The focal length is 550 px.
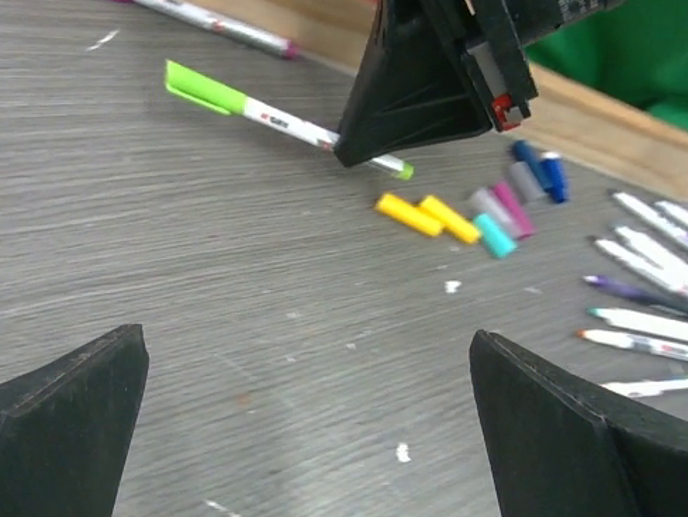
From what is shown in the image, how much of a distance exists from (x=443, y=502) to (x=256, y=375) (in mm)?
109

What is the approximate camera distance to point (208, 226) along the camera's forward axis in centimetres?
27.5

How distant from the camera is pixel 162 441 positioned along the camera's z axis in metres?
0.22

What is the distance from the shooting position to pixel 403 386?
28.1 cm

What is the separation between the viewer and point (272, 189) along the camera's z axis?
303mm

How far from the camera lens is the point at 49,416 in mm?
90

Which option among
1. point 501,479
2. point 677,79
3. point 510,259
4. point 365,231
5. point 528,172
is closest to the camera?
point 501,479

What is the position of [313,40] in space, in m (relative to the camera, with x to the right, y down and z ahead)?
(-0.020, -0.139, 0.354)

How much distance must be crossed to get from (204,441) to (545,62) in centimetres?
40.7

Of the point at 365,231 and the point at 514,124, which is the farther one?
the point at 365,231

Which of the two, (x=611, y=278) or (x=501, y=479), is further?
(x=611, y=278)

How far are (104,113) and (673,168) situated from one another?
0.42 meters

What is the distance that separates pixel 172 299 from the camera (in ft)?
0.81

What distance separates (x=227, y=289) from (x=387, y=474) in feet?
0.38

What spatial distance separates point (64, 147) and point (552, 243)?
31.1 centimetres

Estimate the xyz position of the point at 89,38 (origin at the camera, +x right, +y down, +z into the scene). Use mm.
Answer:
(-139, -120, 295)

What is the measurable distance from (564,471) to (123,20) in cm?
32.3

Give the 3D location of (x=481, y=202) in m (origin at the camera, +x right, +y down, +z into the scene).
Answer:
(0.089, -0.036, 0.362)

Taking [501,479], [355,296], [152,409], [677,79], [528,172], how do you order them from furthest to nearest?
[677,79] > [528,172] > [355,296] > [152,409] > [501,479]

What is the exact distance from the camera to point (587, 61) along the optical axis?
46.3 centimetres

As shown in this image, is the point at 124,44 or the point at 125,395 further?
the point at 124,44

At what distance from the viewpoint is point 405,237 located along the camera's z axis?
1.085ft

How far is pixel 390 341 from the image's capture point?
291 millimetres
